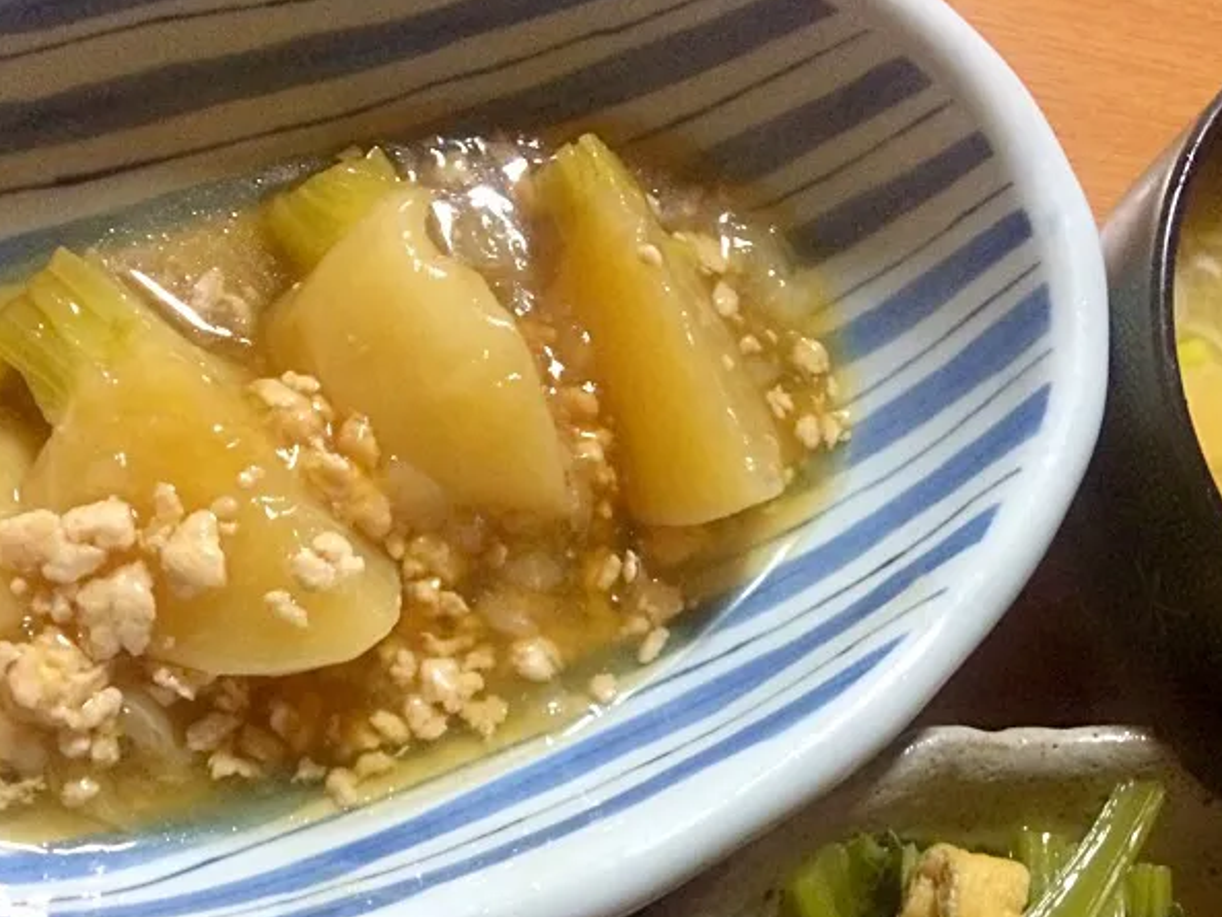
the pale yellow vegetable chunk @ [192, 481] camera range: 32.6 centimetres.
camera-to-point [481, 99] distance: 35.9 centimetres.
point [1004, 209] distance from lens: 34.5 centimetres.
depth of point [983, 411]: 34.9 centimetres.
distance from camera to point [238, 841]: 34.2 centimetres.
